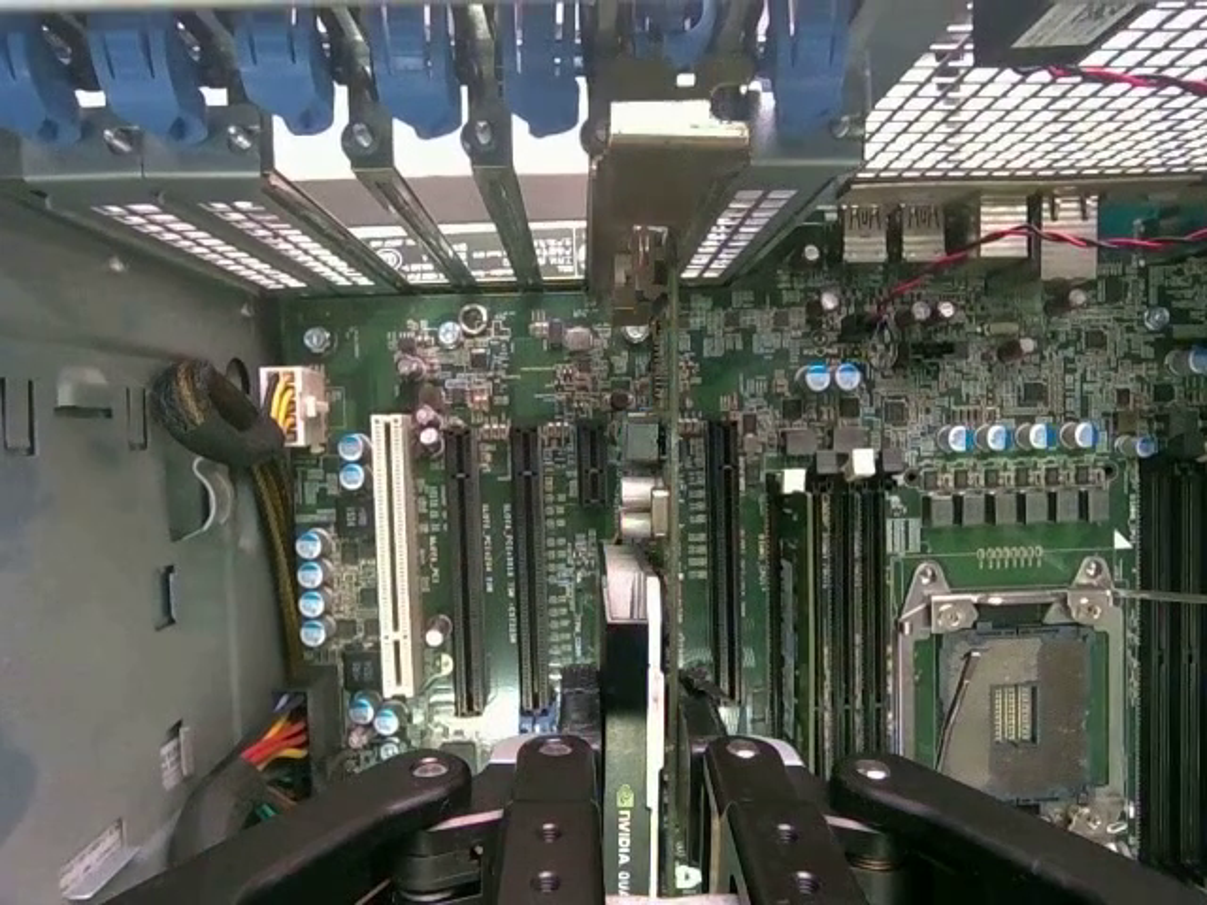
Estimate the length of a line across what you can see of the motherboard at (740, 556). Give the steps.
True size ≈ 28.4 cm
Edge pixels: (300, 592), (1184, 521)
Size in pixels = √((1184 - 300)² + (592 - 521)²) = 887 px
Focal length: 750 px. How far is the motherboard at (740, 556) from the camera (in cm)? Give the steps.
Distance = focal length · true size / size in pixels = 750 · 28.4 / 887 = 24.0 cm
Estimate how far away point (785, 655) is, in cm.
24.0
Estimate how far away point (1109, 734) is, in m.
0.244
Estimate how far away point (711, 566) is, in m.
0.237
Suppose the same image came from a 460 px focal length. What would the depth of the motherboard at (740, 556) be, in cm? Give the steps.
Distance = focal length · true size / size in pixels = 460 · 28.4 / 887 = 14.7 cm
